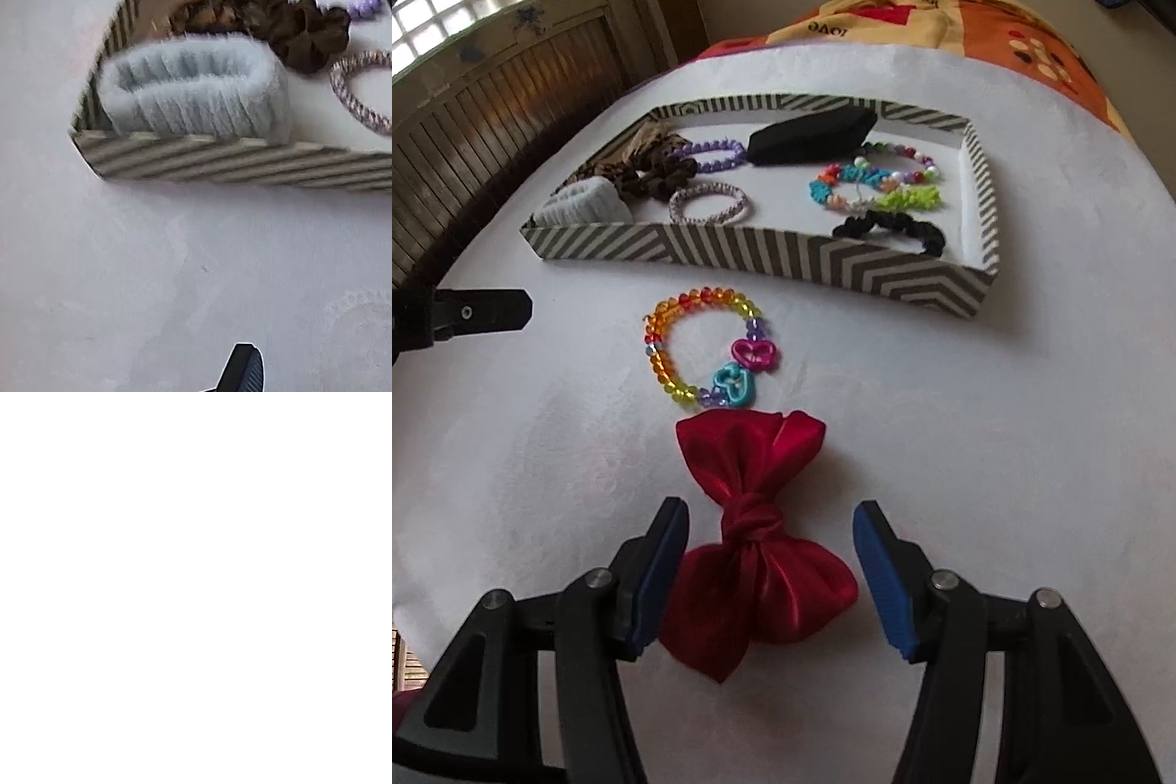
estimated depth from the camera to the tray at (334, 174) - 177mm
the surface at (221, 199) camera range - 198mm
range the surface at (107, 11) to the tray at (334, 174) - 187mm
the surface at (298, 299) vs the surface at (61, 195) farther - the surface at (61, 195)
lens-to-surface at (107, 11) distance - 269mm
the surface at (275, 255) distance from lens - 183mm
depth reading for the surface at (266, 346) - 167mm
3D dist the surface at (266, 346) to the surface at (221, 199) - 67mm
